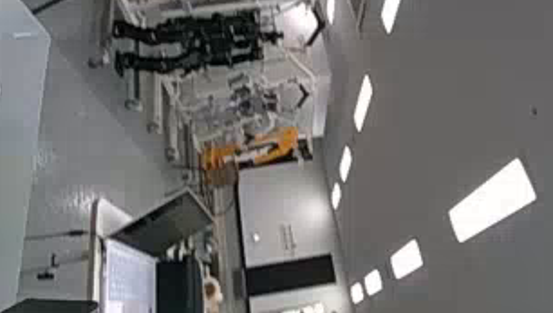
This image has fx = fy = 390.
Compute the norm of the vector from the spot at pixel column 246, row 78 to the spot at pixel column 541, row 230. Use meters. About 3.44 m.
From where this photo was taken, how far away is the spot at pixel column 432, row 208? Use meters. About 3.88 m.
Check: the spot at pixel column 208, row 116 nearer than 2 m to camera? No.
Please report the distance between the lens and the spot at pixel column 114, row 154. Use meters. About 3.04 m.
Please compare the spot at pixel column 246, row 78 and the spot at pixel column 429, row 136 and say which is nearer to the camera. The spot at pixel column 429, row 136.
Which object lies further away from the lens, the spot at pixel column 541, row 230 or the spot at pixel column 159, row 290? The spot at pixel column 541, row 230.
